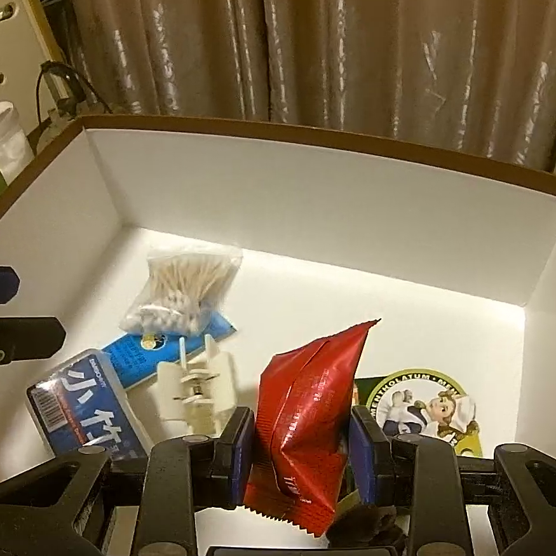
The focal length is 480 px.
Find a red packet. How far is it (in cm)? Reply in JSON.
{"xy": [300, 459], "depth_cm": 12.4}
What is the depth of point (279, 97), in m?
1.243
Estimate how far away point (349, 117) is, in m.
1.258
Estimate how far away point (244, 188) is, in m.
0.311
